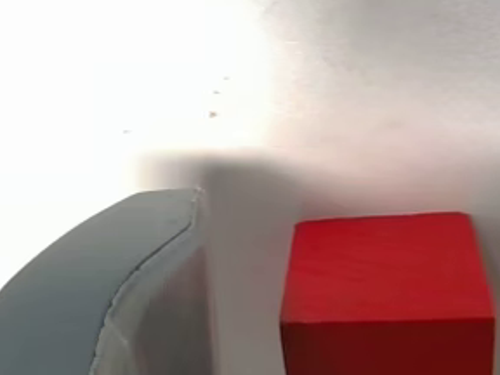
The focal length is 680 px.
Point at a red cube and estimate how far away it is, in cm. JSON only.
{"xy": [388, 308], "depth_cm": 12.7}
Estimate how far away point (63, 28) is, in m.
0.150
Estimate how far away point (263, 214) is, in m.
0.165
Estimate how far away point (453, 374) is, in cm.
12.7
